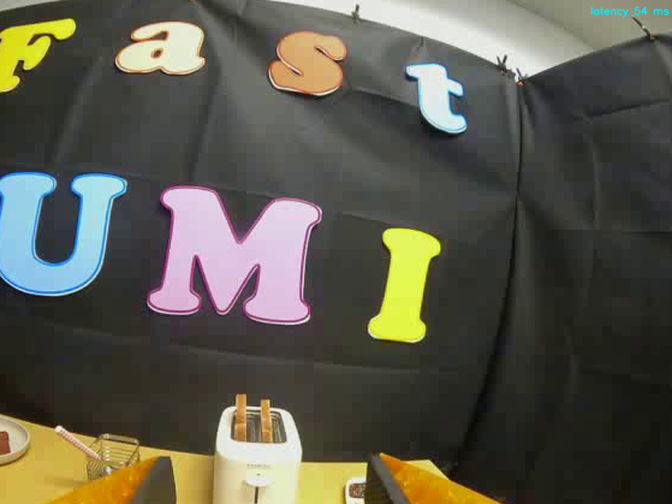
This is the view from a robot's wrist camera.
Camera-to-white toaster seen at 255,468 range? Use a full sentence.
The distance from the camera to the white toaster seen at 255,468 is 44 cm.
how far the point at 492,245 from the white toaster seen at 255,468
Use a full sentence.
A straight line from the point at 492,245 to the white toaster seen at 255,468 would be 83 cm long.
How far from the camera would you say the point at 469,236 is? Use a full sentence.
The range from the camera to the point at 469,236 is 97 cm.
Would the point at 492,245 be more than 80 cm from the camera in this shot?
Yes
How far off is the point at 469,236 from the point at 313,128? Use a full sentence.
The straight-line distance between the point at 313,128 and the point at 469,236 is 49 cm.
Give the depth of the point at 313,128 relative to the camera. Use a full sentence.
Along the camera's viewing axis, the point at 313,128 is 90 cm out.
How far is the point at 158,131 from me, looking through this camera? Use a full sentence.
By my estimate, the point at 158,131 is 80 cm from the camera.
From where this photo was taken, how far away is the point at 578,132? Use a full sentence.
Seen from the camera, the point at 578,132 lies at a depth of 90 cm.
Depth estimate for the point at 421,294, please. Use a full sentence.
The range from the camera to the point at 421,294 is 92 cm.
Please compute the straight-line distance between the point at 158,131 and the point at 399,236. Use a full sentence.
The direct distance between the point at 158,131 and the point at 399,236 works out to 62 cm.
